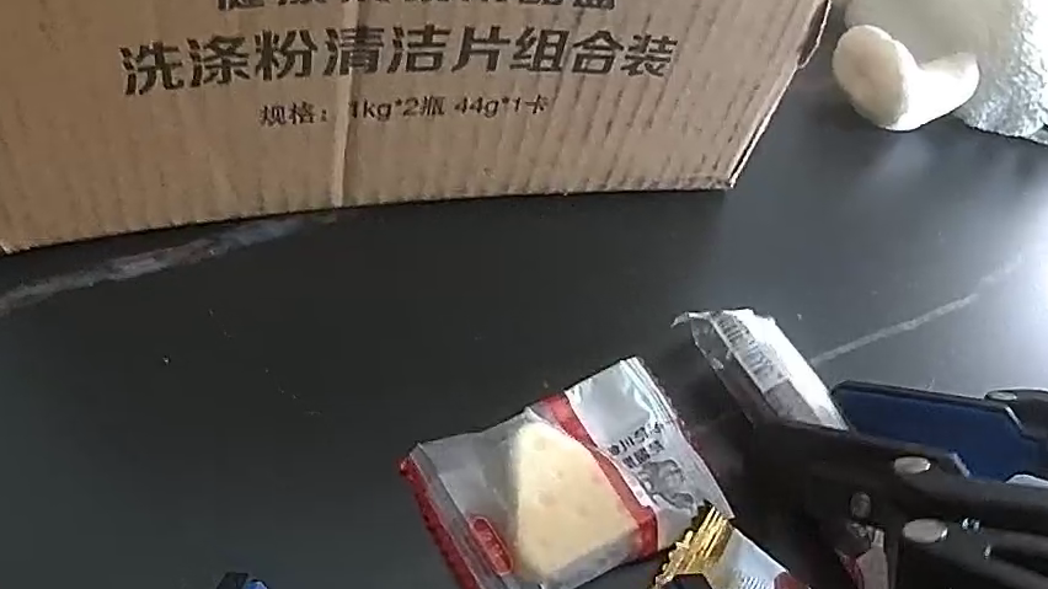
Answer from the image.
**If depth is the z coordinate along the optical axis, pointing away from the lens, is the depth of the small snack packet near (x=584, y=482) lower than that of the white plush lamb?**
Yes

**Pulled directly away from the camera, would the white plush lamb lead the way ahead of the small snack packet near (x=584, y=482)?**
Yes

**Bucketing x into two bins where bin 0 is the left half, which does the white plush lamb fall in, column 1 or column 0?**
Column 1

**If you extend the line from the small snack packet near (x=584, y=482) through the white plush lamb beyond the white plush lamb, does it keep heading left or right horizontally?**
Right

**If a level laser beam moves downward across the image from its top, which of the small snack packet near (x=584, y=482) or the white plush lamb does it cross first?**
The white plush lamb

